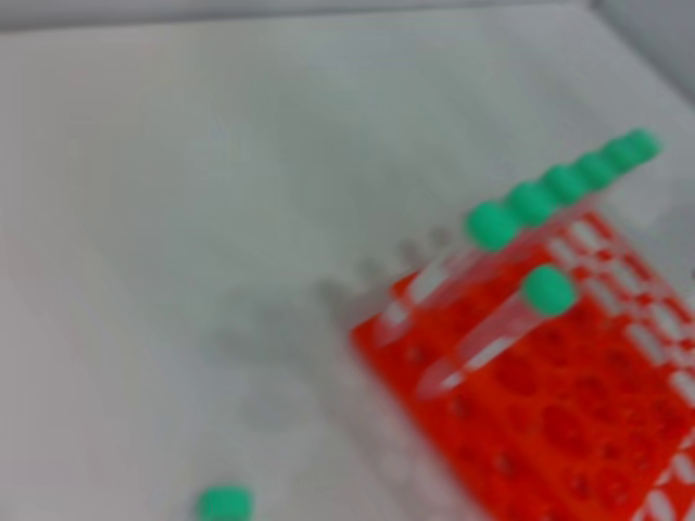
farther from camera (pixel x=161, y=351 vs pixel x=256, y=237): Pixel x=256, y=237.
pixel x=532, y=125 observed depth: 60cm.
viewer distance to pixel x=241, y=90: 44cm.
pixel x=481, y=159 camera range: 53cm.
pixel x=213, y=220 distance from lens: 36cm.
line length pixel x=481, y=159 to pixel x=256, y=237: 23cm.
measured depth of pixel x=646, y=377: 37cm.
